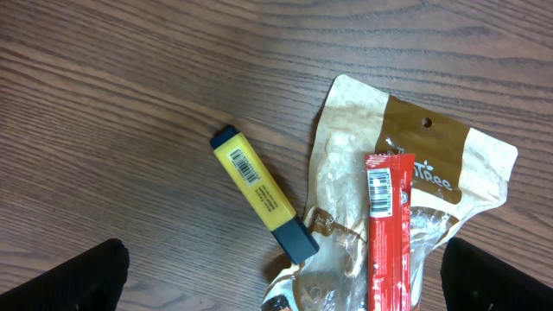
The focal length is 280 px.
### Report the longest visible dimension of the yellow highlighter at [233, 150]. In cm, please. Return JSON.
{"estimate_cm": 11.6}

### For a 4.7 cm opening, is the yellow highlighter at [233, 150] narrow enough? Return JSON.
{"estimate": true}

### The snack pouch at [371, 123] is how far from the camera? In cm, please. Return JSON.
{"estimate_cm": 20.3}

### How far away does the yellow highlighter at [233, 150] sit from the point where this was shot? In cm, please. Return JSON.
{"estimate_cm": 20.4}

